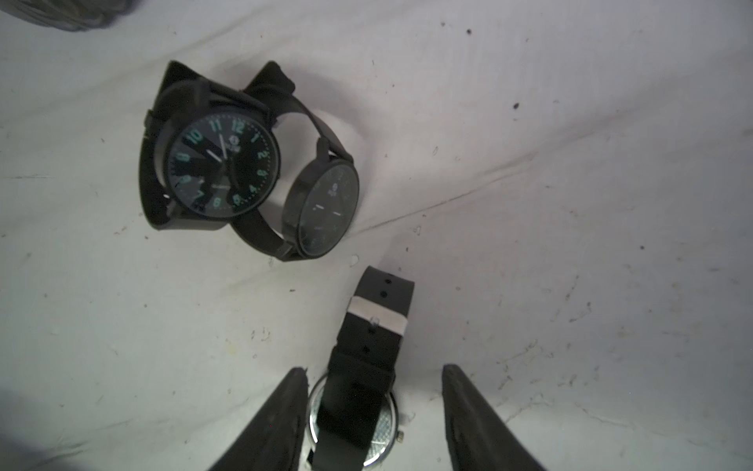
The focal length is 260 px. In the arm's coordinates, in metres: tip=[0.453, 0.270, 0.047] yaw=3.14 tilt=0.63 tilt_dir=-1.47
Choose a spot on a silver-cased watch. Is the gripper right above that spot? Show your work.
Silver-cased watch: pixel (367, 334)
Going straight down, the gripper lands at: (373, 380)
Offset right in the picture ≈ -0.002 m
Offset up in the picture ≈ 0.016 m
Picture right, in the arm's axes = (cos(yaw), sin(yaw)) = (cos(3.14), sin(3.14)) = (-1.000, 0.002)
Picture up, in the arm's axes = (-sin(yaw), cos(yaw)) = (-0.002, -1.000)
Move = offset right × picture right + offset up × picture up = -0.002 × (-1.000, 0.002) + 0.016 × (-0.002, -1.000) = (0.002, -0.016) m
Target = tip + move = (0.453, 0.270) + (0.002, -0.016) = (0.455, 0.254) m
Distance to move = √(0.002² + (-0.016)²) = 0.016 m
Lined up (within 0.02 m)? 0.016 < 0.02, so yes
